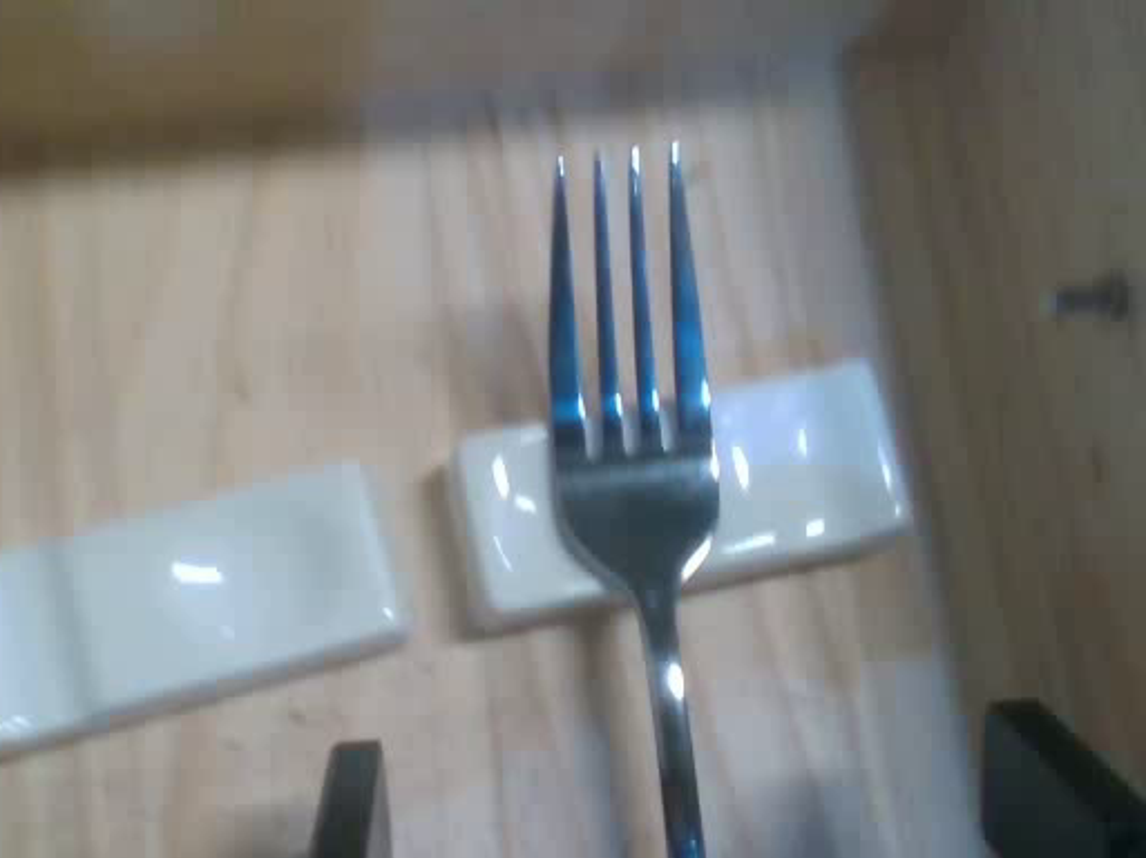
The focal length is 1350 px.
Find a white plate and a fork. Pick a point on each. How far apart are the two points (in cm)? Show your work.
White plate: pixel (126, 620), depth: about 22.0 cm
Fork: pixel (637, 503), depth: about 22.2 cm
Gap across the image: about 8.6 cm
Depth gap = 22.2 - 22.0 = 0.2 cm
Straight-line distance = sqrt(gap across the image^2 + depth gap^2) = sqrt(8.6^2 + 0.2^2) = 8.6 cm
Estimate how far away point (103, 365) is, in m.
0.246
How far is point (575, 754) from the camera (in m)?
0.233
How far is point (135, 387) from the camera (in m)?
0.245
